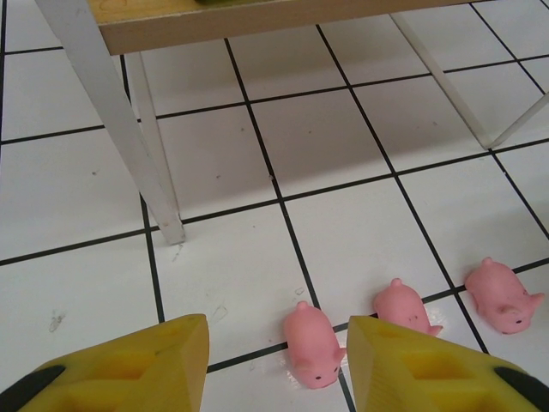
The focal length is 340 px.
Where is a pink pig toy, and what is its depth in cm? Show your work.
Position in the image: (506, 305)
Edges: (485, 318), (516, 276)
Span in pixels = √((516 - 485)² + (318 - 276)²) = 52 px
Physical span ≈ 3.5 cm
Depth = focal length × physical span / span in pixels = 340 × 3.5 / 52 = 22.9 cm
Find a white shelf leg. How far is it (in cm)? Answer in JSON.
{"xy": [69, 17], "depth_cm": 9.1}
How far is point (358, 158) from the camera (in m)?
0.29
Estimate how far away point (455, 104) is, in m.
0.32
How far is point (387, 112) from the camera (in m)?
0.31
